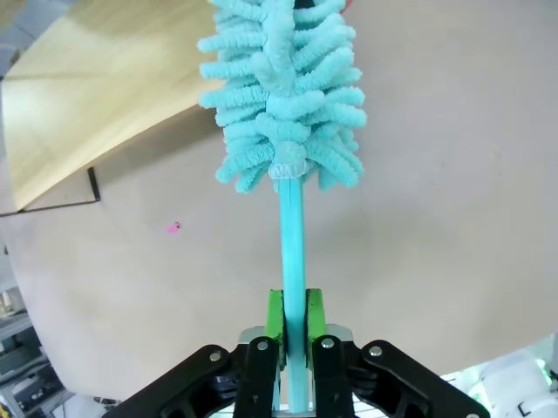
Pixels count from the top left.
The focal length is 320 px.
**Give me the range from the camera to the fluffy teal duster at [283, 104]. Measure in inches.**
About 4.0 inches.

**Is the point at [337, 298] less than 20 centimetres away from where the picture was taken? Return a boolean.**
false

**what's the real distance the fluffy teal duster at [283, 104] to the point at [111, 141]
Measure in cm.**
They're about 21.5 centimetres apart.

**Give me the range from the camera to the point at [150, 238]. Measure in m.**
Somewhere near 0.443 metres.

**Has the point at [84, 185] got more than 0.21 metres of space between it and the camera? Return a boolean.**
true

